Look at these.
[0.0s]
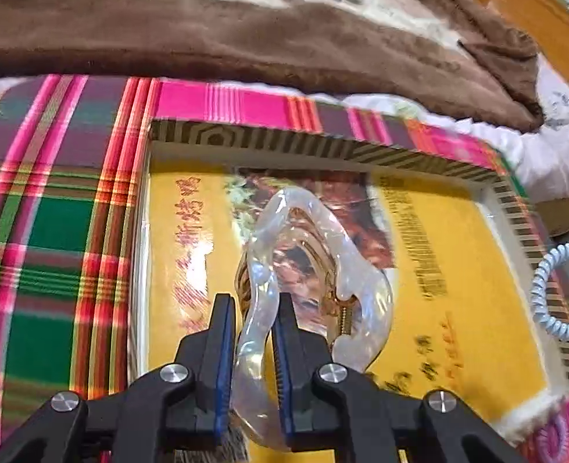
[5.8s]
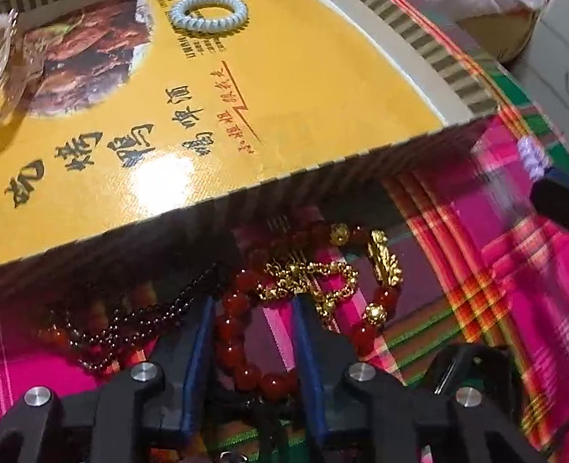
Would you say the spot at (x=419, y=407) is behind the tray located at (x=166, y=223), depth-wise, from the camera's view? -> No
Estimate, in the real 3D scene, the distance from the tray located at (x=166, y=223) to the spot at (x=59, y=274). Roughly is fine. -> I get 45mm.
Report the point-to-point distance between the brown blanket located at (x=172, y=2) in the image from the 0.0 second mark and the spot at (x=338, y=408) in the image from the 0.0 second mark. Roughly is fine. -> That's roughly 578mm.
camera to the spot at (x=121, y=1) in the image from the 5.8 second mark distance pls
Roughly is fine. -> The camera is 212mm from the spot at (x=121, y=1) in the image from the 5.8 second mark.
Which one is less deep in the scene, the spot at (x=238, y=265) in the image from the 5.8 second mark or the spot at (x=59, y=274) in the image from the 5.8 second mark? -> That's the spot at (x=59, y=274) in the image from the 5.8 second mark.
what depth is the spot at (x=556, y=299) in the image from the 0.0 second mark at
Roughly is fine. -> Estimated at 245mm.
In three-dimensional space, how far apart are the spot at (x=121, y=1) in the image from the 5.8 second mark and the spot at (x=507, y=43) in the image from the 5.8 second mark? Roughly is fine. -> approx 925mm
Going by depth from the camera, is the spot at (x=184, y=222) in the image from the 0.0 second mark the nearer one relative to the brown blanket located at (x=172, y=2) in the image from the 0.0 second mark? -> Yes
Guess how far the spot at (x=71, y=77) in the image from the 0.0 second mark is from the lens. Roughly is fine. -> About 250mm from the camera.
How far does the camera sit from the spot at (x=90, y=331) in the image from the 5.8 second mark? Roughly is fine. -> That's 112mm.
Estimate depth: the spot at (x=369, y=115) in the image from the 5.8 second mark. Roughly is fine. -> About 186mm.
